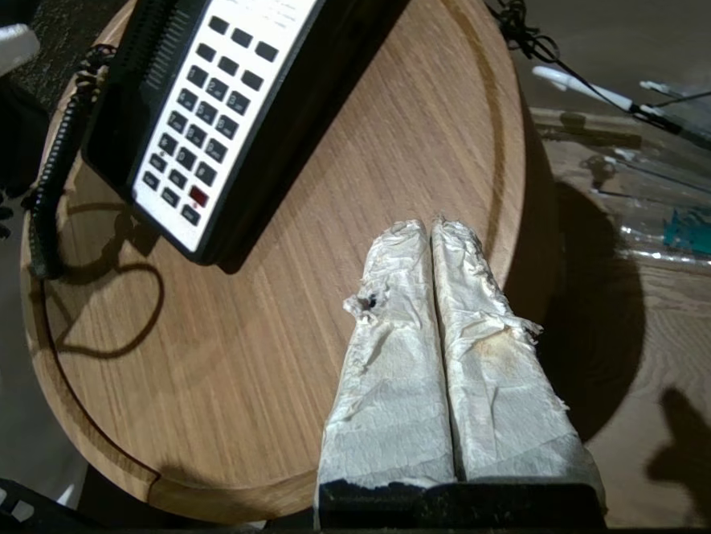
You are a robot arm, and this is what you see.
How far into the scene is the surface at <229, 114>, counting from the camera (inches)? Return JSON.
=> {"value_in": 11.8}
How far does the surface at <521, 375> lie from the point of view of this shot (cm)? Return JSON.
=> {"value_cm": 8.0}
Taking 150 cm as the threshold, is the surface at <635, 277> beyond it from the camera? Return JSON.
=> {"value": false}
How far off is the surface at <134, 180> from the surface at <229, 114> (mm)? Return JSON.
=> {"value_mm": 91}
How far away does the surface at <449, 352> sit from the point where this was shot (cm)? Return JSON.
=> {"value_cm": 8.6}
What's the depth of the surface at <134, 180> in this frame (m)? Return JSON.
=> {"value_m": 0.345}
